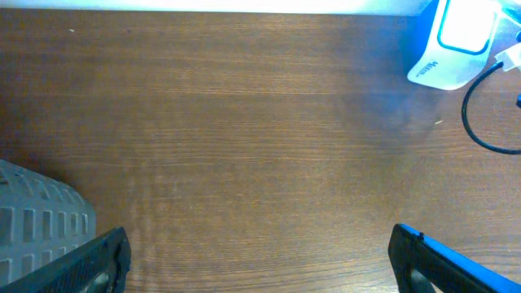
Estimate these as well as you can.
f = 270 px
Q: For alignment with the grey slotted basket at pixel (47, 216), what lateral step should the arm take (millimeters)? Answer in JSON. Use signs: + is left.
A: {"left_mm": 189}
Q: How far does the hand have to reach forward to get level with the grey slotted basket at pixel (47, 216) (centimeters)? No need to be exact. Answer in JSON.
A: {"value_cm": 11}
